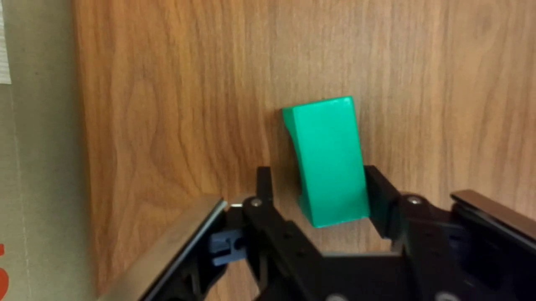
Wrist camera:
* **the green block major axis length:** 64 mm
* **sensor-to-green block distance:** 157 mm
